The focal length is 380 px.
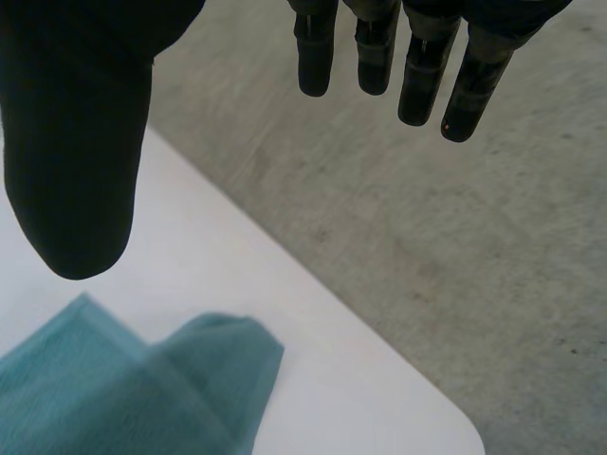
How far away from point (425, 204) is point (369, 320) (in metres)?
0.24

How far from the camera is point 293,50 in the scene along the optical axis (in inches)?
26.13

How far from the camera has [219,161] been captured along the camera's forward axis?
2.470ft

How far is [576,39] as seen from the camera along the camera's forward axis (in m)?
0.52

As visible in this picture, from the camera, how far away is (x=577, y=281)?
575 millimetres

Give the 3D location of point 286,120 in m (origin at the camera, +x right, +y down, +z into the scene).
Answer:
(-0.024, -0.191, 0.691)

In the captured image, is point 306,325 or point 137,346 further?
point 306,325

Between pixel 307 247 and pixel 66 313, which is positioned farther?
pixel 307 247

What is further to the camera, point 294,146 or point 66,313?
point 294,146

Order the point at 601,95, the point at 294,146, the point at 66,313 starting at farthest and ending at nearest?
the point at 294,146 > the point at 601,95 > the point at 66,313

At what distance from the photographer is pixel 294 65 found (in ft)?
2.19

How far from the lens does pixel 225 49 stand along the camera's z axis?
0.71 metres

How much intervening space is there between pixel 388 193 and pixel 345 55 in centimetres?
24.8

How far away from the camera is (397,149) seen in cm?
63.2

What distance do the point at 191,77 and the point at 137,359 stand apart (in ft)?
1.85

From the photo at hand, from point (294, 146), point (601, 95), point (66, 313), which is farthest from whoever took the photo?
point (294, 146)

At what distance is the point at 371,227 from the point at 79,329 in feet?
1.54

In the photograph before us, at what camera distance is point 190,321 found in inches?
18.30

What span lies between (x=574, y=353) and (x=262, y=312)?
1.656 ft

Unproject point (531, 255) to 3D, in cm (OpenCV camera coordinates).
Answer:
(36.9, 4.9, 59.1)

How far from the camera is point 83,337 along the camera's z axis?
0.37 metres

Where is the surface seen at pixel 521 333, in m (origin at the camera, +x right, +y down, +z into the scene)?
(0.368, 0.181, 0.617)

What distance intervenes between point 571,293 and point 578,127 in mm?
255
